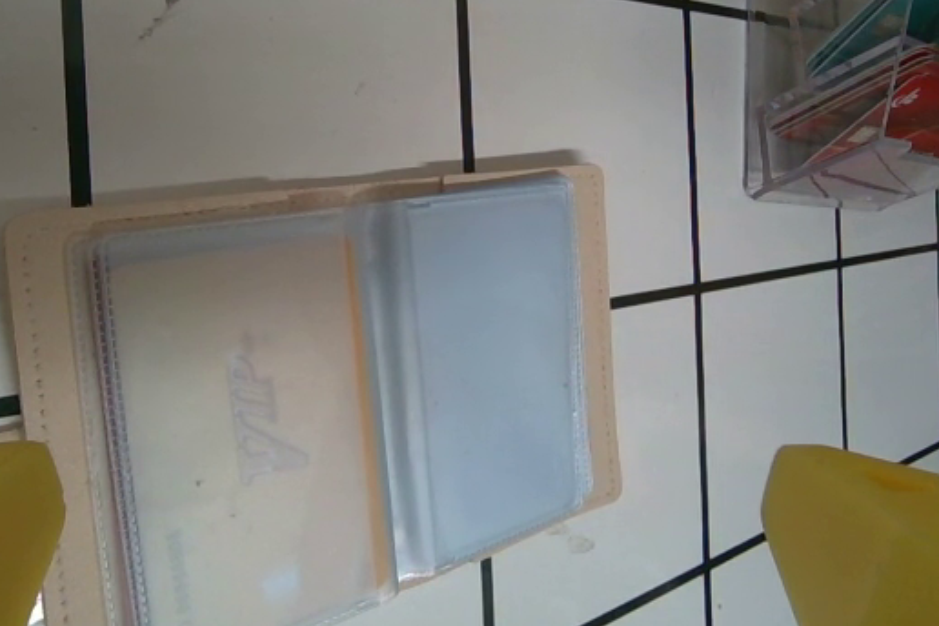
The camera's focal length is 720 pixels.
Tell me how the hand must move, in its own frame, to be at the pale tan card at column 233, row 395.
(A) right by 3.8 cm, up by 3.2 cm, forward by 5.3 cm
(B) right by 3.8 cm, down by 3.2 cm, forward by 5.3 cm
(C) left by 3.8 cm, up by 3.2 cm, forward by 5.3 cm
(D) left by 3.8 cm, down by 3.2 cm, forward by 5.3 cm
D

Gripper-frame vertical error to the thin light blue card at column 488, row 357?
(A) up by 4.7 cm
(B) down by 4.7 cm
B

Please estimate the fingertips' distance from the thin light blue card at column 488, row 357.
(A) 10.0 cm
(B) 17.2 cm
A

